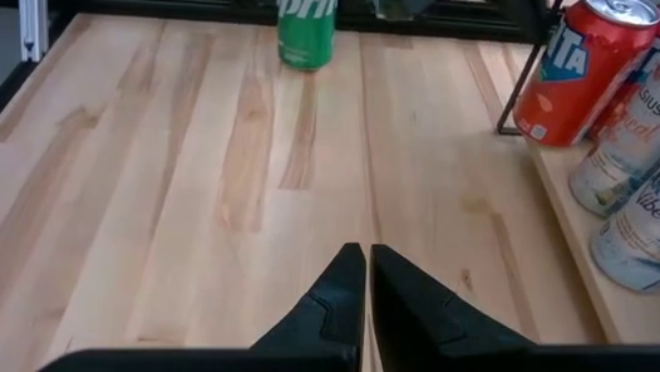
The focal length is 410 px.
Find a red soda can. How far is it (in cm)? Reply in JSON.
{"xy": [599, 42], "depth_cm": 29.4}
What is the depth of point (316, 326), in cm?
6.4
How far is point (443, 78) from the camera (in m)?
0.505
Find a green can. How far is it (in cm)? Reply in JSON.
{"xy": [315, 52], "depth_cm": 47.0}
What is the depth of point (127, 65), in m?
0.473
